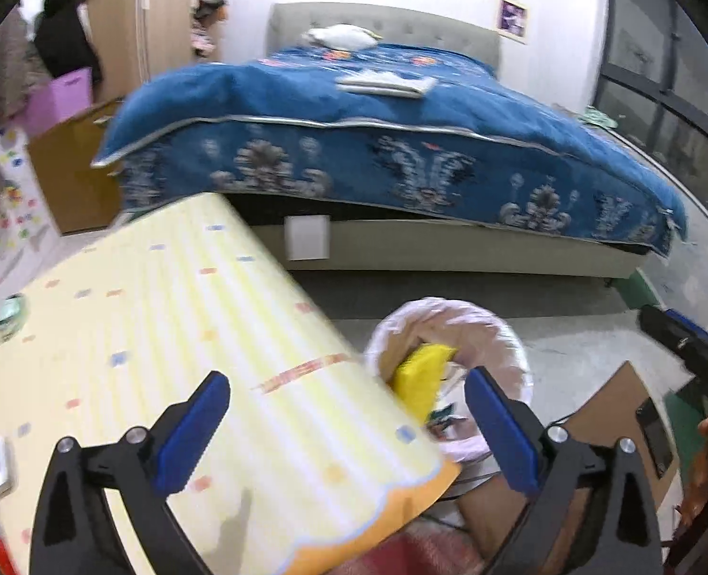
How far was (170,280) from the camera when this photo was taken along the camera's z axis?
27.3 cm

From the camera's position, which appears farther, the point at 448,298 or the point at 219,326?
the point at 448,298

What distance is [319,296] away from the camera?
83.7 centimetres

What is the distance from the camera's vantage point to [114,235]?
0.326 metres

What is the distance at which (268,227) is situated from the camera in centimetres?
59.0

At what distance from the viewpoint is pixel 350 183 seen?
0.518 metres

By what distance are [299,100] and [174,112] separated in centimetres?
21.5

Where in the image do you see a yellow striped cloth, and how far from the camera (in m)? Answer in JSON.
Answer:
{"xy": [158, 353], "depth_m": 0.212}

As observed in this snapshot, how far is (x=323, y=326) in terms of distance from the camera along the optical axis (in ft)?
0.928

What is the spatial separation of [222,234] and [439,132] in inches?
15.32

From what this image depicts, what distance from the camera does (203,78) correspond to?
0.354m

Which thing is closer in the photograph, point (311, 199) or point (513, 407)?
point (513, 407)

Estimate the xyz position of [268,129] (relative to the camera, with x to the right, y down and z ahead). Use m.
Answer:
(-0.140, -0.264, 0.423)

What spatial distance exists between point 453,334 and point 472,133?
1.206ft

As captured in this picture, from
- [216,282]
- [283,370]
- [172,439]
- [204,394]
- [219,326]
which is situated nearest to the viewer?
[172,439]

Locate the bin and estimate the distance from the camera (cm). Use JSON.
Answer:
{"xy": [490, 320], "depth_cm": 46.8}

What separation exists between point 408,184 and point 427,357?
312 millimetres

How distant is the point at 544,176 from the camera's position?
0.501 metres

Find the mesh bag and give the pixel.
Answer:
(419,377)

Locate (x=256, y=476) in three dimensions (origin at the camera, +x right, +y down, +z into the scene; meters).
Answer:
(-0.065, 0.126, 0.158)
